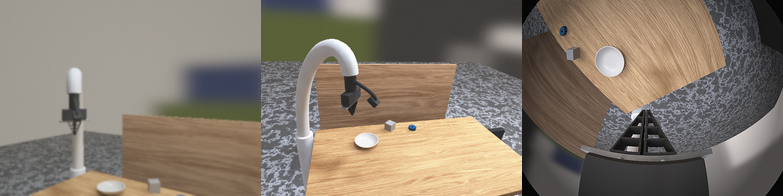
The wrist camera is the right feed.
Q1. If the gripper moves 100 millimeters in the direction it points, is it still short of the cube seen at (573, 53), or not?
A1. Yes

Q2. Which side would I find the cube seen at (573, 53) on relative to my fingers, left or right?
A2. Left

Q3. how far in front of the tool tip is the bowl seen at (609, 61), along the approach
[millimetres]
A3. 275 millimeters

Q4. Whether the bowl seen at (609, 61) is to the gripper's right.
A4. No

